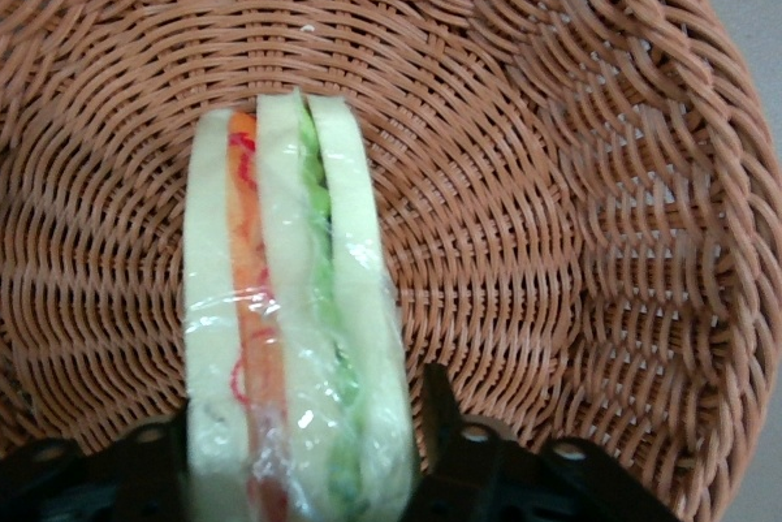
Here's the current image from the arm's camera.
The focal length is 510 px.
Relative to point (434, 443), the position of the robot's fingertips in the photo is higher.
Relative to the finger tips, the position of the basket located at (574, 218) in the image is higher.
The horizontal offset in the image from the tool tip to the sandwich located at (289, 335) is 0.5 cm left.
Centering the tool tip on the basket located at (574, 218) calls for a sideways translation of 8.4 cm right.
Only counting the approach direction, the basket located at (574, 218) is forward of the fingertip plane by 2.0 cm.
